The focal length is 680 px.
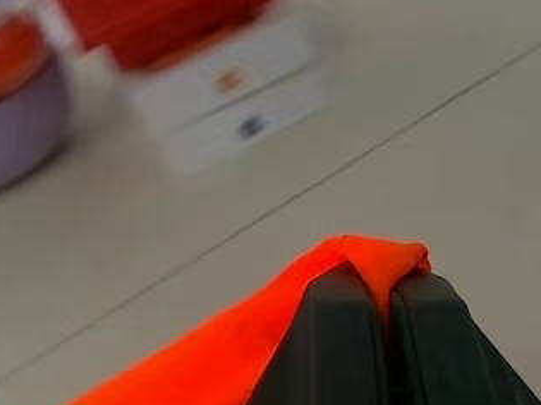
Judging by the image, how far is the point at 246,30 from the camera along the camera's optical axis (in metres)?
0.334

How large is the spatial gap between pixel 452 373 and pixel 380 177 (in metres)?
0.230

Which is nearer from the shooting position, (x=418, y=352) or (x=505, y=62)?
(x=418, y=352)

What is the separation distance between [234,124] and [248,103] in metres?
0.012

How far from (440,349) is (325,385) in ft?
0.042

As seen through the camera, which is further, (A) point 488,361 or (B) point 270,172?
(B) point 270,172

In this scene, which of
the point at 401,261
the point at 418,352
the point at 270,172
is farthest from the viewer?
the point at 270,172

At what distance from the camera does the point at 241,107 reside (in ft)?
1.126

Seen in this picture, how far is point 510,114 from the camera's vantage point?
297 mm

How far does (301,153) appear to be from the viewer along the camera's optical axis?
33.1 cm

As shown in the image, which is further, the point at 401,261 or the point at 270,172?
the point at 270,172

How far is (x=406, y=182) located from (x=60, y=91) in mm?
208

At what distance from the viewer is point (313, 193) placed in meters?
0.302

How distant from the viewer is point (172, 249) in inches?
11.93

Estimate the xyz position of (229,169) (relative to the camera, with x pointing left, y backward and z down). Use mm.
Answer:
(20, -344, -17)

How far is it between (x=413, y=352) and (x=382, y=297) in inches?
0.55

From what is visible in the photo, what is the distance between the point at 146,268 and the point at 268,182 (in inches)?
2.72

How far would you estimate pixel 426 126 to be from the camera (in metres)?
0.312

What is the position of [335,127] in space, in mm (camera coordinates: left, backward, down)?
(-33, -339, -37)

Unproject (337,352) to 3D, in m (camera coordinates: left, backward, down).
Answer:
(-0.007, -0.070, 0.016)

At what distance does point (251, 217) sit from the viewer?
304 mm

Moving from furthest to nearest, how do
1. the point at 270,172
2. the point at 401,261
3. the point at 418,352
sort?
1. the point at 270,172
2. the point at 401,261
3. the point at 418,352

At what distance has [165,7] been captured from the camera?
312mm
